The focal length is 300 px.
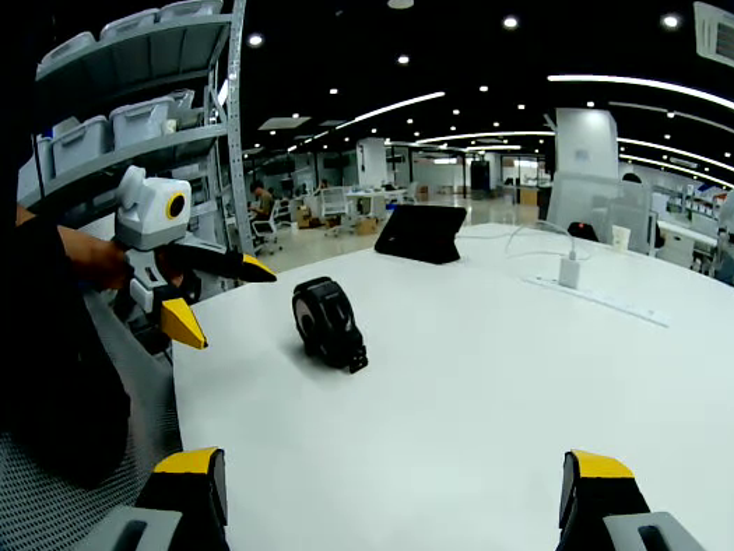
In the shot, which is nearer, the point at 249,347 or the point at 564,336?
the point at 564,336

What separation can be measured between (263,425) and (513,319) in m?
0.334

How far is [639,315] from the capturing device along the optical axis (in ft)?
1.061

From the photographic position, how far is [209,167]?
1.344 m

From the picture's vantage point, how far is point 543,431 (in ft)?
0.601

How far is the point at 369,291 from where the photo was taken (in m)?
0.508

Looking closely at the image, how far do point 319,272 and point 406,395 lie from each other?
0.440 metres

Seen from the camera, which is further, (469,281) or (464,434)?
(469,281)

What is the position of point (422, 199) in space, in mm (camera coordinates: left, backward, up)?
(-963, -5059, 1360)

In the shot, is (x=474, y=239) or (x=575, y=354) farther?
(x=474, y=239)

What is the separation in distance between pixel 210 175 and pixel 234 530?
5.220 feet

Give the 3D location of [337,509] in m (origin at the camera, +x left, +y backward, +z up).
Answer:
(0.023, -0.149, -0.151)

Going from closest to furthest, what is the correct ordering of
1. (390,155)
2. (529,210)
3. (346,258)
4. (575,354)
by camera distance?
(575,354), (346,258), (529,210), (390,155)

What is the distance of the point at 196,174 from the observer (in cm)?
180.2

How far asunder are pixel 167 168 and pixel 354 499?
1590mm

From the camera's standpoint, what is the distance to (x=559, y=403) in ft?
0.681

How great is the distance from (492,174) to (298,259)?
3918 millimetres

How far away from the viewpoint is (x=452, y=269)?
59.2cm

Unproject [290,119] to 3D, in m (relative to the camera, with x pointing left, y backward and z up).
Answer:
(1.410, -4.668, 2.805)

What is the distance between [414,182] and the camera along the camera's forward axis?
506.1cm

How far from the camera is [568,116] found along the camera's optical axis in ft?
12.578

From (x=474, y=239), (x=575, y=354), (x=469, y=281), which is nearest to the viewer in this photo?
(x=575, y=354)

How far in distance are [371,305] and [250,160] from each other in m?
5.847
